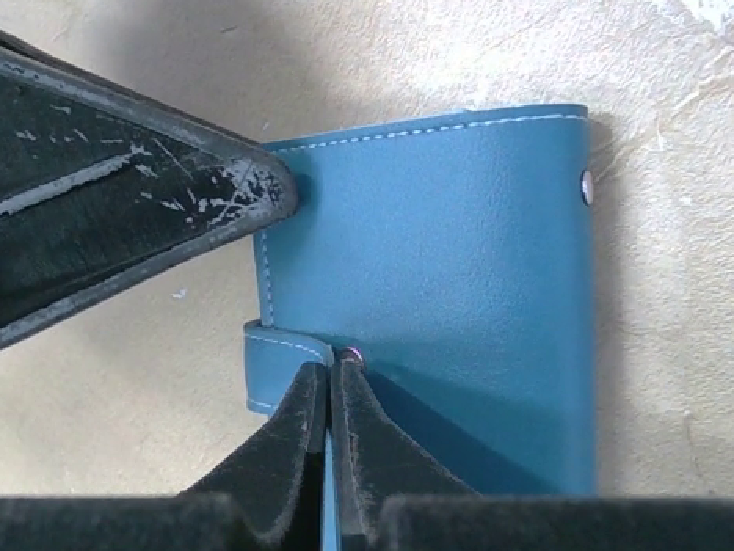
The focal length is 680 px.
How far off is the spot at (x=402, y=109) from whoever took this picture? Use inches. 6.3 inches.
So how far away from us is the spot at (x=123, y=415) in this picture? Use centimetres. 22.6 centimetres.
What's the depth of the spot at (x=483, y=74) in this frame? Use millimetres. 148 millimetres.
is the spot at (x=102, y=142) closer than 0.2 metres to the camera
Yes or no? Yes.
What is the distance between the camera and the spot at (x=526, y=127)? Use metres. 0.127 metres.
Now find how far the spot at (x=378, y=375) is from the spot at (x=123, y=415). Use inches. 4.6 inches.
